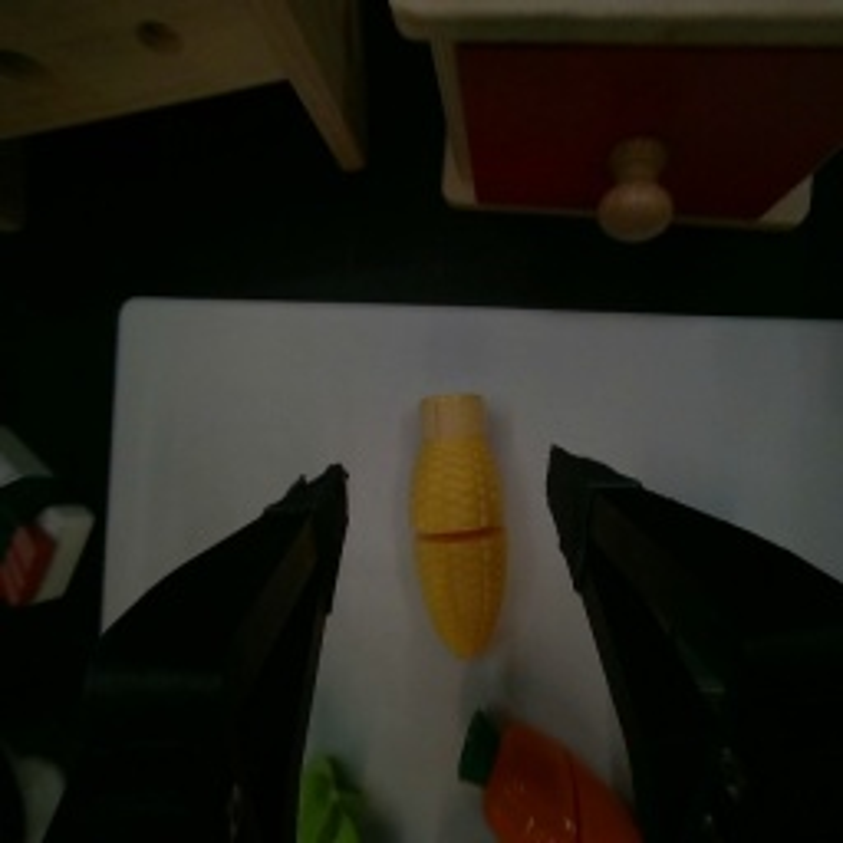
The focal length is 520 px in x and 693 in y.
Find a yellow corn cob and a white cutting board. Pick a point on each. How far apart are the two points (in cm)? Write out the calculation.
Yellow corn cob: at (459, 512), depth ≈ 19.6 cm
White cutting board: at (235, 396), depth ≈ 25.6 cm
Gap in the image plane ≈ 11.2 cm
Depth gap = 25.6 - 19.6 = 6.0 cm
Distance = √(gap in the image plane² + depth gap²) = √(11.2² + 6.0²) = 12.7 cm
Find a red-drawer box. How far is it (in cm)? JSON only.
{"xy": [548, 116], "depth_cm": 17.0}
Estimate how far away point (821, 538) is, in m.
0.208
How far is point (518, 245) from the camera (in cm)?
23.6
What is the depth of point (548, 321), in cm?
23.1
